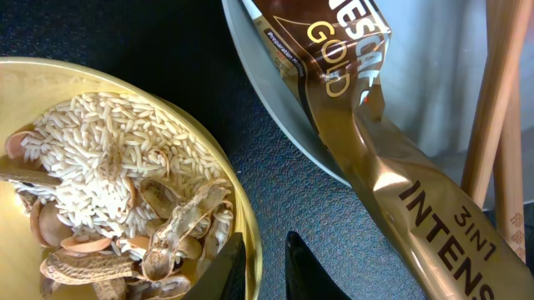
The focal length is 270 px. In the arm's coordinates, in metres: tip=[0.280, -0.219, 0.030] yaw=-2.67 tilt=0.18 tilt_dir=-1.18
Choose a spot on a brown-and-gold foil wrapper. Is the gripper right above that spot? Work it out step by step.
Brown-and-gold foil wrapper: at (325, 37)
Where the gripper would land: (264, 200)
Offset right in the image: about 0.020 m
Offset up in the image: about 0.070 m
Image right, in the arm's axes = (cos(yaw), sin(yaw)) = (cos(-2.67), sin(-2.67)) = (-0.891, -0.454)
Image up, in the arm's axes = (-sin(yaw), cos(yaw)) = (0.454, -0.891)
Move = offset right * image right + offset up * image up = 0.020 * (-0.891, -0.454) + 0.070 * (0.454, -0.891) = (0.014, -0.071) m
New position = tip + move = (0.280, -0.219) + (0.014, -0.071) = (0.294, -0.290) m
Distance to move = sqrt(0.014^2 + (-0.071)^2) = 0.072 m
Lined up (within 0.02 m)? 0.072 >= 0.02, so no
